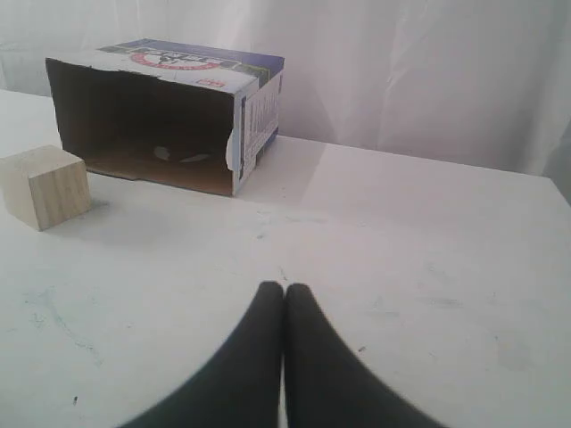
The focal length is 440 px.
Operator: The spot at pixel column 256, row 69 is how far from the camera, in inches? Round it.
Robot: 23
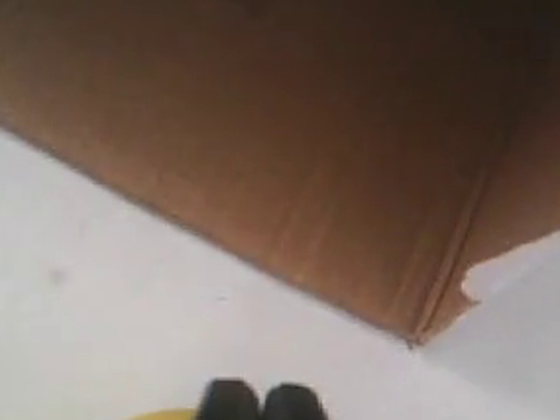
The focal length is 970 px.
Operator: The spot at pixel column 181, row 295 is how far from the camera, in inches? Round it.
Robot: 8
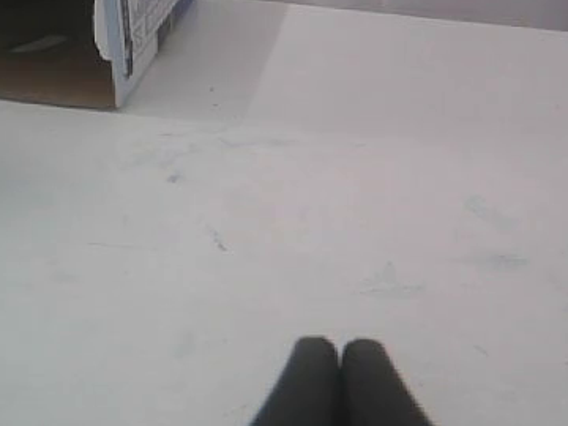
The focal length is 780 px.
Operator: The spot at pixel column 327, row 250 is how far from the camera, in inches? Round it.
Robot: 17
